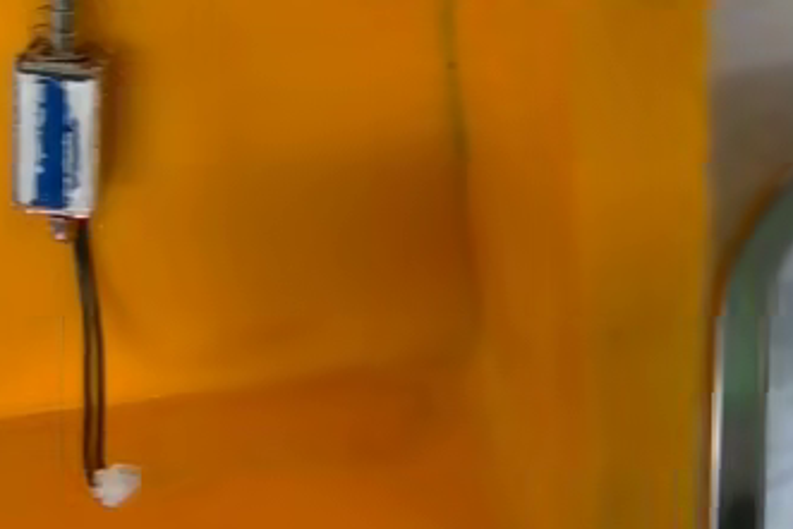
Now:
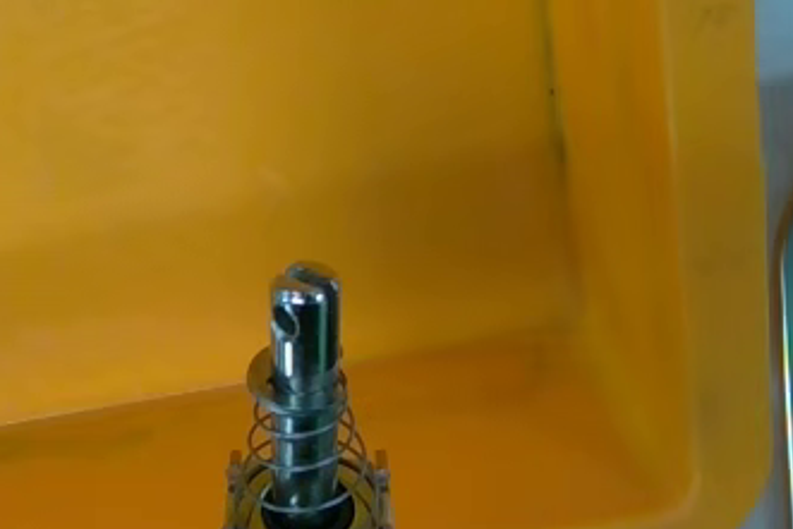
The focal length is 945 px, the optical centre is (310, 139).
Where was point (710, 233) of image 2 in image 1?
[630, 284]
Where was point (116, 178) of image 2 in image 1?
out of view
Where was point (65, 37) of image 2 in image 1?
out of view
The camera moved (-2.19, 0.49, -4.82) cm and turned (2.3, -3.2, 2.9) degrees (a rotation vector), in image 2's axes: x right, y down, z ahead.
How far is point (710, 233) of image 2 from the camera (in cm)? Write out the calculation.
In image 1: (630, 284)
Lens distortion: small
Without the rotation = (630, 284) rotated by (-2.3, 3.2, -2.9) degrees = (701, 308)
Shift in y = 308 - 233 = 75 px
Pixels from centre = 308 - 139 = 169 px
Depth = (focal length × move down - pixels from centre × move ahead) / shift = (945 × 0.49 - 169 × (-4.82)) / 75 = (463.05 - (-814.58)) / 75 = 1277.63 / 75 = 17.0 cm
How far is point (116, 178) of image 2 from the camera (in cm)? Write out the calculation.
In image 1: out of view, so can't triangulate
Depth by eye ≈ 23.7 cm
